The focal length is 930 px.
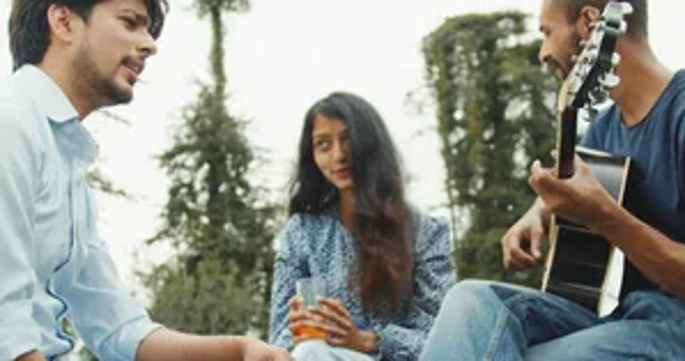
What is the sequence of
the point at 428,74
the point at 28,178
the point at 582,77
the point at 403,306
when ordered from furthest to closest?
1. the point at 428,74
2. the point at 403,306
3. the point at 582,77
4. the point at 28,178

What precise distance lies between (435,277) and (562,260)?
3.87ft

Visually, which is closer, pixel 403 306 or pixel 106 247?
pixel 106 247

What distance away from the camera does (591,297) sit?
2397mm

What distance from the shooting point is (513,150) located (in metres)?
18.5

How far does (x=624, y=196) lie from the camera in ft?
7.65

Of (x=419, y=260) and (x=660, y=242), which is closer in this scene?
(x=660, y=242)

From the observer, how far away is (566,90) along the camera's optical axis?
2.28 m

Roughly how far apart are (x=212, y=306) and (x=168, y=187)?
16.0ft

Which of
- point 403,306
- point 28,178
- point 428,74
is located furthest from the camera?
point 428,74

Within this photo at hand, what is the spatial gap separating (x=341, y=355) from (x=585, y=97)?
1309 millimetres

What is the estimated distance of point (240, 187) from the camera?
17.4 meters

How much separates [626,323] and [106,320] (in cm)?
135

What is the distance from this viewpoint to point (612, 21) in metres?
2.17

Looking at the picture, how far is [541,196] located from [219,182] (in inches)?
606

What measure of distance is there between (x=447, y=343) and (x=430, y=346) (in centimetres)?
5

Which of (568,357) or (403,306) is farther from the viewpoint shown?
(403,306)

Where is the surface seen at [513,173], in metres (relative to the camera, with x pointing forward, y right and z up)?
(18.03, 3.36, 0.13)

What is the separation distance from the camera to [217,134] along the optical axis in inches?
687

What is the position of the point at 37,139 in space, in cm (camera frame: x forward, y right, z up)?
(198, -64, 9)

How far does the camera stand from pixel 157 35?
2.62 meters

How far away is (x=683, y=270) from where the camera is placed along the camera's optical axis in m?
2.06

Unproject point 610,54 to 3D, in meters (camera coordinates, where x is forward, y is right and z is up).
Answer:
(2.20, 0.64, 0.30)
